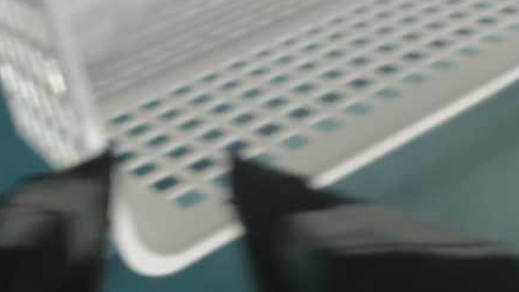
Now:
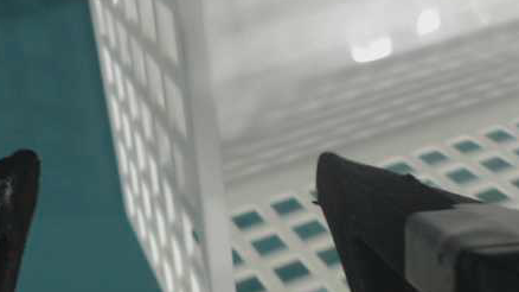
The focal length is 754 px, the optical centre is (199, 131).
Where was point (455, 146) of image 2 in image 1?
[281, 42]
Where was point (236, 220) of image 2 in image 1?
[113, 119]
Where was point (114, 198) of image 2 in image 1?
[8, 121]
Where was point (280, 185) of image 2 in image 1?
[145, 94]
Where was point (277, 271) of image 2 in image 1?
[149, 142]
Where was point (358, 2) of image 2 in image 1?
out of view
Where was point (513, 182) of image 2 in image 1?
[326, 55]
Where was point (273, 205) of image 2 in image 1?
[141, 106]
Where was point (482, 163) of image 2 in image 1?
[302, 48]
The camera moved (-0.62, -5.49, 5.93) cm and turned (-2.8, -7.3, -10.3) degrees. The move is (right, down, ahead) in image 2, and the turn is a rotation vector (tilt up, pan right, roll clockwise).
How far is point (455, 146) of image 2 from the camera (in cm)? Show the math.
Match in image 1: (281, 42)
Lens distortion: small
With the camera's turn undone = (281, 42) rotated by (2.8, 7.3, 10.3) degrees = (399, 27)
Disparity in y = 27 - 146 = -119 px
Pixels from centre = 27 - 131 = -104 px
Depth = (focal length × move down - pixels from centre × move ahead) / disparity = (754 × (-5.49) - (-104) × 5.93) / (-119) = (-4139.46 - (-616.72)) / (-119) = -3522.74 / (-119) = 29.6 cm
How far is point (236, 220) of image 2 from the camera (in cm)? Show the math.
Match in image 1: (113, 119)
Lens distortion: small
With the camera's turn undone = (113, 119) rotated by (2.8, 7.3, 10.3) degrees = (216, 76)
Disparity in y = 76 - 220 = -144 px
Pixels from centre = 76 - 131 = -55 px
Depth = (focal length × move down - pixels from centre × move ahead) / disparity = (754 × (-5.49) - (-55) × 5.93) / (-144) = (-4139.46 - (-326.15)) / (-144) = -3813.31 / (-144) = 26.5 cm
